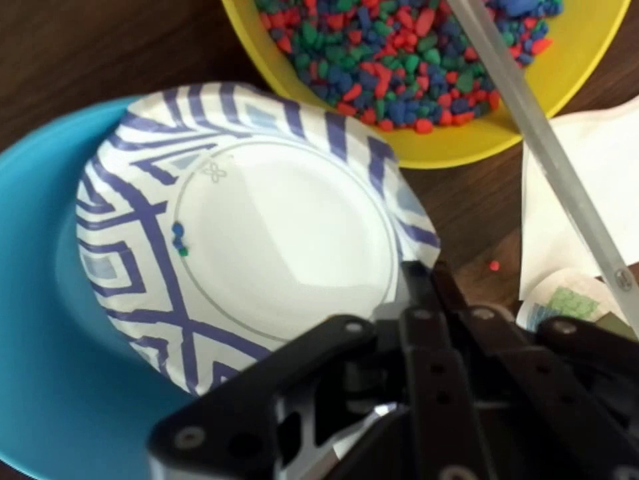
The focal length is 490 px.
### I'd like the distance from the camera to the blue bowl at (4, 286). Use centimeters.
19.8 centimeters

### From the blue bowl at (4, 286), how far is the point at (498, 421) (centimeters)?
19.2 centimeters

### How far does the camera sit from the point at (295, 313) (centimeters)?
22.3 centimeters

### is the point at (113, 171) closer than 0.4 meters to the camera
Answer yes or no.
yes

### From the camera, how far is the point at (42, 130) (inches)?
6.3 inches

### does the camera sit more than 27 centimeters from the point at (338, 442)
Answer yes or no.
no

